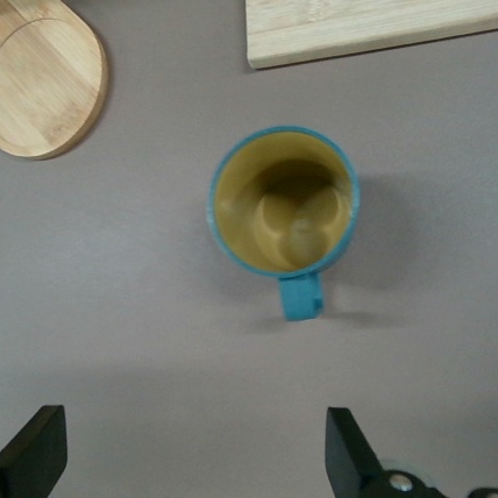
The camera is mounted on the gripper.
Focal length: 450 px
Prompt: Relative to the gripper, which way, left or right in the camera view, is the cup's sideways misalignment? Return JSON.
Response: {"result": "right"}

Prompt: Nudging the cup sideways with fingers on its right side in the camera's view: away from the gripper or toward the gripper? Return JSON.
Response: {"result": "toward the gripper"}

